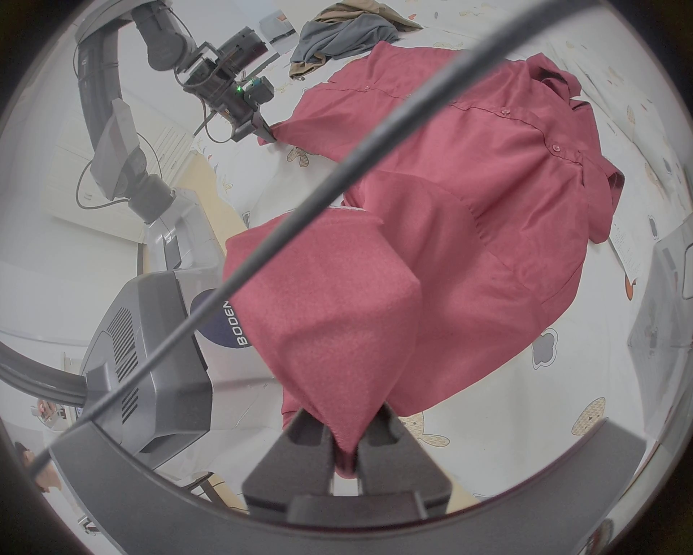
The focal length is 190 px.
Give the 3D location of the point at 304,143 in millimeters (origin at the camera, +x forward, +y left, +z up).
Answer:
(288, 75, 242)

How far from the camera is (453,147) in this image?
145 millimetres

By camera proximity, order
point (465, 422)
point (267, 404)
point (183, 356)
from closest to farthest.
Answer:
1. point (183, 356)
2. point (267, 404)
3. point (465, 422)

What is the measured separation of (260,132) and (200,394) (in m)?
0.387

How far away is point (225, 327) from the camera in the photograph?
15.3 centimetres

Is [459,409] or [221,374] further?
[459,409]

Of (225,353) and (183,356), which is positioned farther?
(225,353)

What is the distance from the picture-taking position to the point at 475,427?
0.484ft

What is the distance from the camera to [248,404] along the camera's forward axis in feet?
0.397

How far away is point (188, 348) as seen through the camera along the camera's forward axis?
0.376 feet

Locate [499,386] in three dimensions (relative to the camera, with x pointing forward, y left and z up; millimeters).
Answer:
(148, -164, -115)

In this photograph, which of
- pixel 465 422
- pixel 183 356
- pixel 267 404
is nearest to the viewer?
pixel 183 356

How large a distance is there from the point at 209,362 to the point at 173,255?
23.0 cm

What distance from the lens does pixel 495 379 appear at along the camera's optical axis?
0.151 meters

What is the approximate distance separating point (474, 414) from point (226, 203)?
0.594 meters

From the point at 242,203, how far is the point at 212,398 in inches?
14.86

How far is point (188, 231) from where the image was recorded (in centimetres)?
25.6

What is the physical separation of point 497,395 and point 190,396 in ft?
0.918

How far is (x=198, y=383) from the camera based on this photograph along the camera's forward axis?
10.1 centimetres

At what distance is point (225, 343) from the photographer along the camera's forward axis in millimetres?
140

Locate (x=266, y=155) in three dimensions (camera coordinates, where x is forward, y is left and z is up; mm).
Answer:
(357, 180, 277)

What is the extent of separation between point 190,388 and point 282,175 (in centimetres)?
35.3
